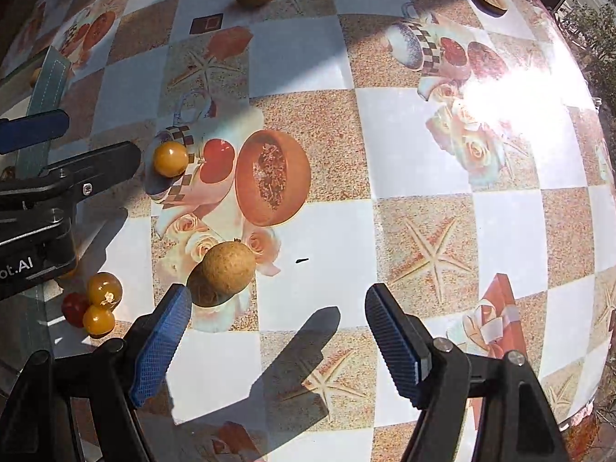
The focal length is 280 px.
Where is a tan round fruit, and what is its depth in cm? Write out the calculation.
Location: (229, 262)
Opposite edges: (214, 246), (245, 287)
Apparent size = √((245 − 214)² + (287 − 246)²) = 51 px
Physical size ≈ 2.4 cm
Depth = focal length × physical size / apparent size = 280 × 2.4 / 51 = 13.2 cm
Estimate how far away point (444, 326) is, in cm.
12.6
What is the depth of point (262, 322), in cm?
14.1
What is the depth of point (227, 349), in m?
0.142
